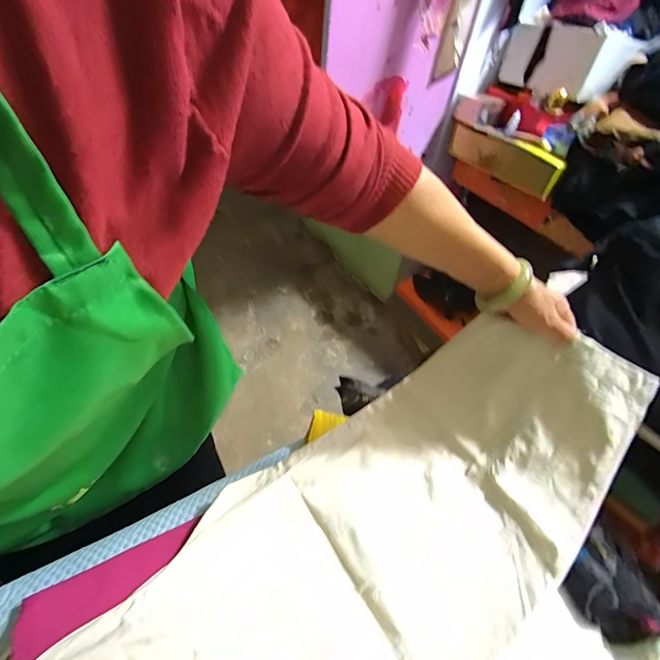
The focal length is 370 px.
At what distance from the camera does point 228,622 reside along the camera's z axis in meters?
0.401

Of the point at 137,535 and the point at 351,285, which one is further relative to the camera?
the point at 351,285

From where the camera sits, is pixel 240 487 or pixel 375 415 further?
pixel 375 415

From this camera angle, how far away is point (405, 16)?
0.803 m

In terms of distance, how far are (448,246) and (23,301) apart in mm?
359

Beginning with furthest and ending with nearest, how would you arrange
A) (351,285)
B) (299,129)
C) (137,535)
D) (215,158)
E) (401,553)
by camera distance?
(351,285), (137,535), (401,553), (299,129), (215,158)

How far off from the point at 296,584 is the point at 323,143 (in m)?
0.459

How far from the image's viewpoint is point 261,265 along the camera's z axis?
1657 mm

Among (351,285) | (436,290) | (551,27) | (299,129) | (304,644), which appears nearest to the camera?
(299,129)

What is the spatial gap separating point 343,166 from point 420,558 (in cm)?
42.6

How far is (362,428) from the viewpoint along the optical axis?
0.552m

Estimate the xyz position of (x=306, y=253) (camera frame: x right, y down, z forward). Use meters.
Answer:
(-0.108, -0.357, 1.746)

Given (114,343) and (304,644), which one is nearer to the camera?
(114,343)

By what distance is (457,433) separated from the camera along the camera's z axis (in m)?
0.501

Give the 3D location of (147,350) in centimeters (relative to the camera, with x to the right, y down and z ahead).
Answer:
(-11.5, 1.3, 23.6)

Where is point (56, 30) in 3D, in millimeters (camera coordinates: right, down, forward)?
(-104, -114, 142)

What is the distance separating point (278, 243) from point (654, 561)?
158.6 cm

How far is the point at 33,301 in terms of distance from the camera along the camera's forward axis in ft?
0.545

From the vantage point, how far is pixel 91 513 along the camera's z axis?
508 millimetres

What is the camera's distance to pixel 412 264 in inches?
54.06

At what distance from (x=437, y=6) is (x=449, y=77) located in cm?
21.1

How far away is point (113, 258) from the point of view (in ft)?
0.620

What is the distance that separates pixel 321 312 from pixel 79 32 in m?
1.380
